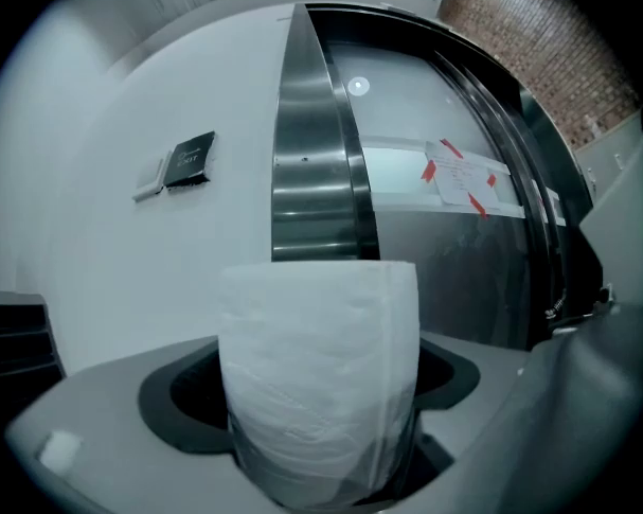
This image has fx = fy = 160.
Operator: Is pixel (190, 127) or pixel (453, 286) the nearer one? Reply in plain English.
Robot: Pixel (190, 127), I think.
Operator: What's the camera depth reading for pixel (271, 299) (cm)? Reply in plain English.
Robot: Approximately 6.8 centimetres.
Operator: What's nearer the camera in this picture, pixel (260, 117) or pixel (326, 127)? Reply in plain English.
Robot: Pixel (326, 127) is nearer the lens.
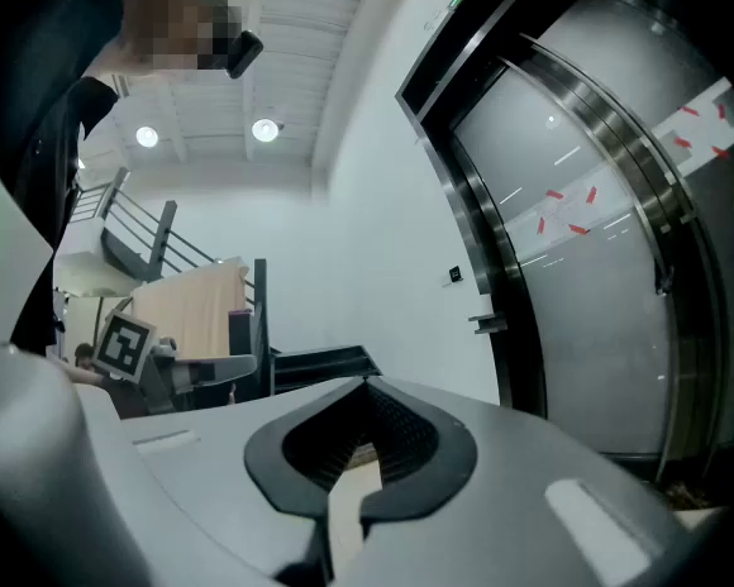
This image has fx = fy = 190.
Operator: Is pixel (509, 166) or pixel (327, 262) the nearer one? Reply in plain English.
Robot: Pixel (509, 166), I think.
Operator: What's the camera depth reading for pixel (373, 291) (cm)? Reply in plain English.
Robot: Approximately 226.5 centimetres.
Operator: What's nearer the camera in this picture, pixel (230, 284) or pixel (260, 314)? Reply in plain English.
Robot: Pixel (230, 284) is nearer the lens.
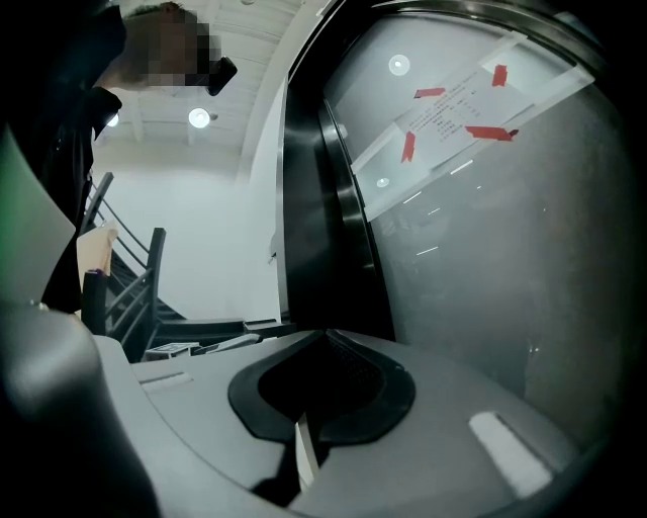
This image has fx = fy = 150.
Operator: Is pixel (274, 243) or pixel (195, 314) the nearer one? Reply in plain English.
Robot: Pixel (274, 243), I think.
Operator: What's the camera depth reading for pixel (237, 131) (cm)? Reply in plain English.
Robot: Approximately 337.9 centimetres.
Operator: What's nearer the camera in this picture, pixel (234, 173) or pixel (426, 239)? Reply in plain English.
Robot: Pixel (426, 239) is nearer the lens.
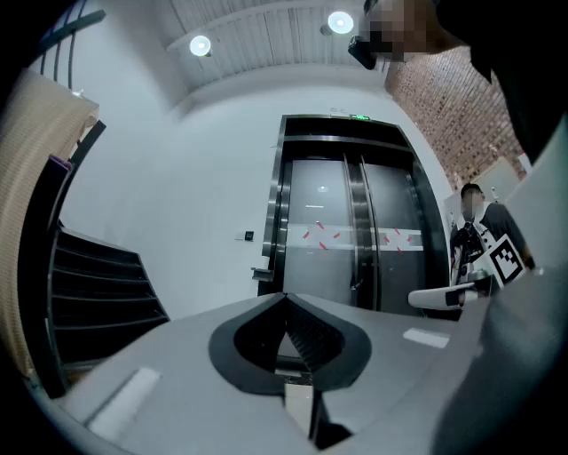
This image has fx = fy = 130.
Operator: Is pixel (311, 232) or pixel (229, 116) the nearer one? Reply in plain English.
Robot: Pixel (311, 232), I think.
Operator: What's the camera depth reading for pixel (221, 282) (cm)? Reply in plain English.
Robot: Approximately 114.4 centimetres.
